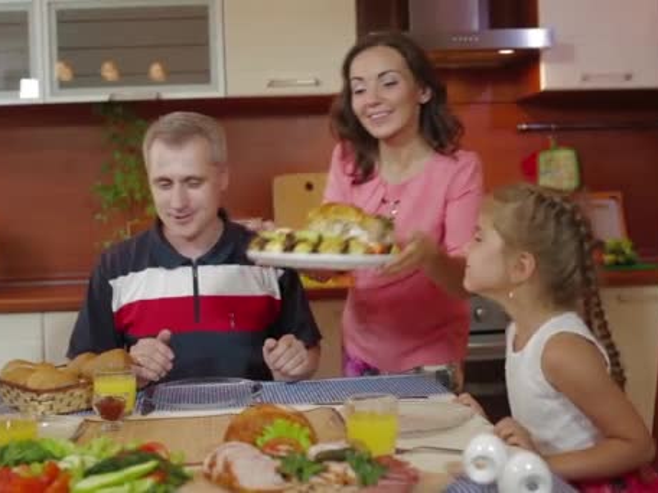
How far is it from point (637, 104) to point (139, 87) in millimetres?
1760

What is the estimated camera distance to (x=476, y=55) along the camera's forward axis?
323 cm

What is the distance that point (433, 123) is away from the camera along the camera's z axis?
2.01m

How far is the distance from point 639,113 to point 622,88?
40 cm

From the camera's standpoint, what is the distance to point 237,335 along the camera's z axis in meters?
1.81

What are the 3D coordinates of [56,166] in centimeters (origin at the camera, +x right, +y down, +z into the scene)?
(-96, -28, 339)

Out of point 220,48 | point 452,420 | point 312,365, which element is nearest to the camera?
point 452,420

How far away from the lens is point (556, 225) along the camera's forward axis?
1.53 metres

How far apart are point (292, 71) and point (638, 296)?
1.27 meters

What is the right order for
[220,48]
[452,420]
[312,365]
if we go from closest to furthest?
[452,420] < [312,365] < [220,48]

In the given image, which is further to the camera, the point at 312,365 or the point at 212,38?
the point at 212,38

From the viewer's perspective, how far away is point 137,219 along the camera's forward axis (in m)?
3.36

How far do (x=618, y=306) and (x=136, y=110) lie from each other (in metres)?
1.71

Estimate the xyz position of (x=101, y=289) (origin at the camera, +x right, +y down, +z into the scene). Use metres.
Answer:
(-0.44, 0.08, 1.86)

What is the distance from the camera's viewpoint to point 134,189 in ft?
10.7

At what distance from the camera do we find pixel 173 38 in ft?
10.1

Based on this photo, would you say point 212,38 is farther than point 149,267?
Yes

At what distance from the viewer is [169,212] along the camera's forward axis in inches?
69.7

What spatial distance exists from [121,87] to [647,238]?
193cm

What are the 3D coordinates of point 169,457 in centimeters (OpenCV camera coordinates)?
(-19, 25, 112)

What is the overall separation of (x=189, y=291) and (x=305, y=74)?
1405 millimetres

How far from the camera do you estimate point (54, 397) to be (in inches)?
57.0

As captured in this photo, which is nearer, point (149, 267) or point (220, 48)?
point (149, 267)
